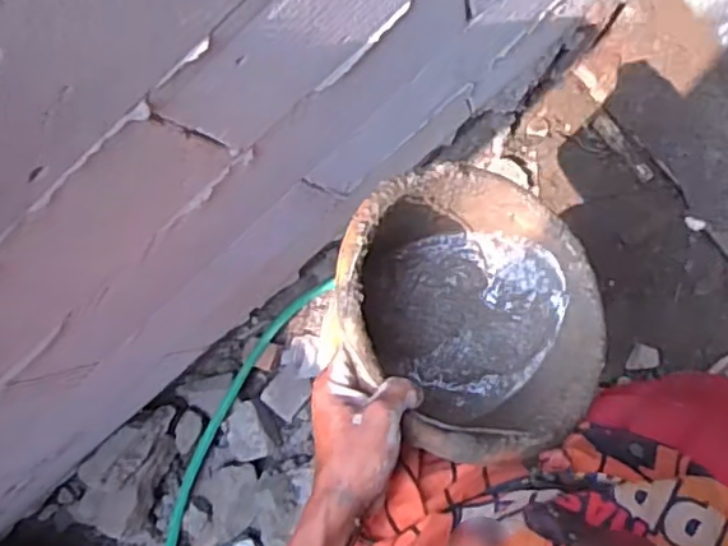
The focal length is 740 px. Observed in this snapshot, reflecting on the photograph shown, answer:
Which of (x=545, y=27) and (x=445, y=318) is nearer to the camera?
(x=445, y=318)

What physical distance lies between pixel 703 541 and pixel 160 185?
47.4 cm

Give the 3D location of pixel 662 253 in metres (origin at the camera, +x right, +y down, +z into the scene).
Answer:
(0.560, -0.037, 1.357)

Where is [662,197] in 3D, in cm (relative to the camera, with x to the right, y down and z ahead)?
(55.4, -14.1, 134.3)

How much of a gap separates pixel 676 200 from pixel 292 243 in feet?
2.348

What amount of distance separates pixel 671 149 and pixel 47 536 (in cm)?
152.8

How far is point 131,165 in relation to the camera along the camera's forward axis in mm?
555

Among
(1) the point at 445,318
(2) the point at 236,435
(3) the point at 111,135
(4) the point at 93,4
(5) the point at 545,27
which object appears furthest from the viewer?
(2) the point at 236,435

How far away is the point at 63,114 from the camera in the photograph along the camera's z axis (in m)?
0.444

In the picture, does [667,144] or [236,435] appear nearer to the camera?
[667,144]

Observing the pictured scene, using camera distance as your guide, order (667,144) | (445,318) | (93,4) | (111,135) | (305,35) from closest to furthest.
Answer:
(93,4)
(111,135)
(305,35)
(445,318)
(667,144)

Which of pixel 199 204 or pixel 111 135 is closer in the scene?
pixel 111 135

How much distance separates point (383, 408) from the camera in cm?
50.0

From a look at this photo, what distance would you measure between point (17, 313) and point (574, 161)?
1047mm

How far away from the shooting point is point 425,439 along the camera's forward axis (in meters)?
0.535

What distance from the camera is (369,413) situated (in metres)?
0.499

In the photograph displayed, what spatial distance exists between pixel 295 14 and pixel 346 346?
242mm

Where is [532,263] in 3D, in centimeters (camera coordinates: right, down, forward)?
(16.0, -0.9, 69.6)

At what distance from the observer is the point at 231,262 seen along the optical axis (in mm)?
993

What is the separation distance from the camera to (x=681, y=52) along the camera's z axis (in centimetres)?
127.6

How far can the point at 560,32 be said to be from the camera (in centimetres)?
119.0

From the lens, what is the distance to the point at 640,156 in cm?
134.5

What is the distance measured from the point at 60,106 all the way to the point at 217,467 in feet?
3.944
